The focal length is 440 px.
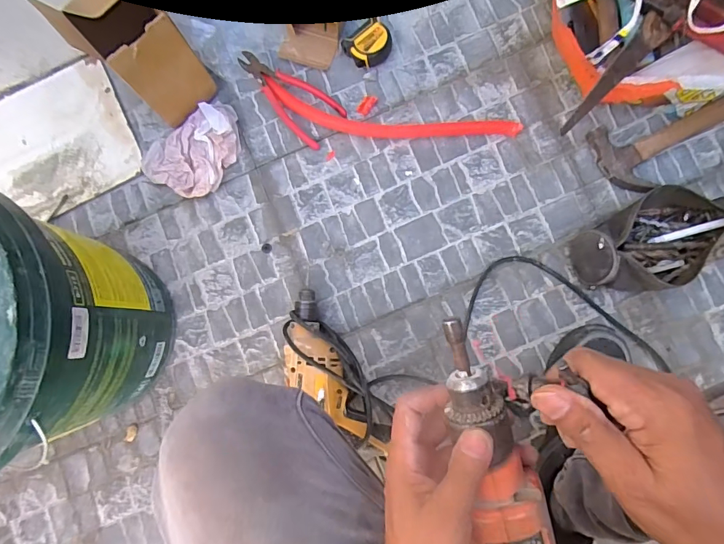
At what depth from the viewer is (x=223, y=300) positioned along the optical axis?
2.269 feet

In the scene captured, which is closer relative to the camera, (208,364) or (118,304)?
(118,304)

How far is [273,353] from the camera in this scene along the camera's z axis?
26.61 inches

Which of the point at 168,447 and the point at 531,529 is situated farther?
the point at 168,447

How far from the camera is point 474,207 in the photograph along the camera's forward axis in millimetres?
680

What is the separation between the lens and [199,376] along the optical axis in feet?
2.220

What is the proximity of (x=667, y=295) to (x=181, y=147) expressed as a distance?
30.34 inches

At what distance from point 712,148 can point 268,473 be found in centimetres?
77.0

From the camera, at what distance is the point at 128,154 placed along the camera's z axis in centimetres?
72.4

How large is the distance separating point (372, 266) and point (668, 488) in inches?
19.94

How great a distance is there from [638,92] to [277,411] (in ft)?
1.962

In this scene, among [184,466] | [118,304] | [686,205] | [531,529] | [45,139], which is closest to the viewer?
[531,529]

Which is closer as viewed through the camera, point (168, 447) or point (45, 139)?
point (168, 447)

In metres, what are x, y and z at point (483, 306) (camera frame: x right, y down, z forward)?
(0.183, 0.052, 0.663)

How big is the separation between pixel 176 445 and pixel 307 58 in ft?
2.012

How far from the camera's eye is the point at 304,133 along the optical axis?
2.311ft

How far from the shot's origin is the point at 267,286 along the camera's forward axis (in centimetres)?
68.8

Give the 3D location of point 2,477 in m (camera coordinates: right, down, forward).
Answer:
(-0.561, 0.320, 0.686)

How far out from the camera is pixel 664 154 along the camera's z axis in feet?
2.174

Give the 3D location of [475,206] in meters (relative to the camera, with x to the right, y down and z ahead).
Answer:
(0.175, -0.101, 0.680)

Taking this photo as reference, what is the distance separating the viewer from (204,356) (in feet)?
2.238

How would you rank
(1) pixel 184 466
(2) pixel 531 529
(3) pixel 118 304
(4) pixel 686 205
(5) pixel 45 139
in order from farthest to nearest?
(5) pixel 45 139, (4) pixel 686 205, (3) pixel 118 304, (1) pixel 184 466, (2) pixel 531 529

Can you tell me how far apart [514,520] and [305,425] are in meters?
0.180
